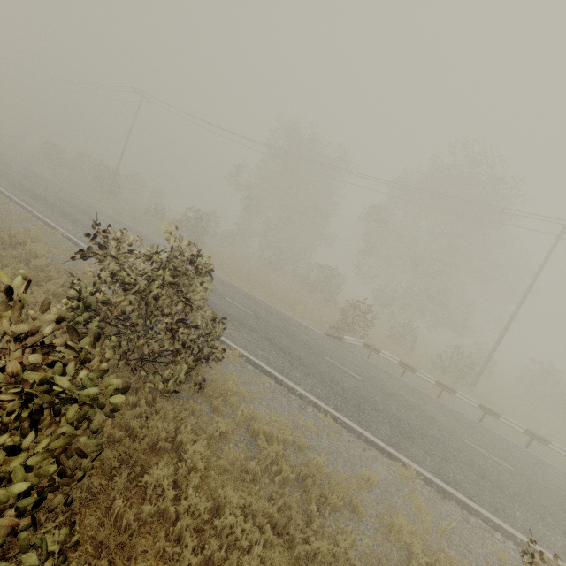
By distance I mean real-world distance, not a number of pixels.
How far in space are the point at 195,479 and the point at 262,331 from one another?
783 cm

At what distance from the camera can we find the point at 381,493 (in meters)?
6.63

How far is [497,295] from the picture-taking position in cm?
3416

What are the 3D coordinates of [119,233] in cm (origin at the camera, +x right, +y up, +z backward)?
(-335, 101, -580)

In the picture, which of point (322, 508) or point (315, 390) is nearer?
point (322, 508)

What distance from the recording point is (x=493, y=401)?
17953 millimetres

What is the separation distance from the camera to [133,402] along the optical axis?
242 inches

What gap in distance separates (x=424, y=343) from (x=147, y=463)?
29.3 metres

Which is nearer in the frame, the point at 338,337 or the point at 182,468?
the point at 182,468

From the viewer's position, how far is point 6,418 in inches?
83.0

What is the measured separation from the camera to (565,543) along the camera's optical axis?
7.43 metres

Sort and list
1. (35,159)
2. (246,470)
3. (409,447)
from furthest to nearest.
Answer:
(35,159), (409,447), (246,470)

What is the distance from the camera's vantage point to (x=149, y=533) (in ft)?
13.7

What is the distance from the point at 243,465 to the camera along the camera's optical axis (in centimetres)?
587

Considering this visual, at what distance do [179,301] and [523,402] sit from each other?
1038 inches

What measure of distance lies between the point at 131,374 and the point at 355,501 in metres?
5.72

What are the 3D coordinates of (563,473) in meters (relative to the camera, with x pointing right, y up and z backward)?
(11.75, -7.98, -11.84)

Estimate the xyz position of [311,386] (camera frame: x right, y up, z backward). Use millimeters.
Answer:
(992, -3555, -9766)

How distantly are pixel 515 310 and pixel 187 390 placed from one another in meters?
21.0

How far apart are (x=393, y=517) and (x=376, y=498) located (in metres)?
0.93

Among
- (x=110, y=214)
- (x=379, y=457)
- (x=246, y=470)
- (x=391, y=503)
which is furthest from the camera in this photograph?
(x=110, y=214)

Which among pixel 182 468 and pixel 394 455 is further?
pixel 394 455

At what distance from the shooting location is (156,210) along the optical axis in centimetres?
3019
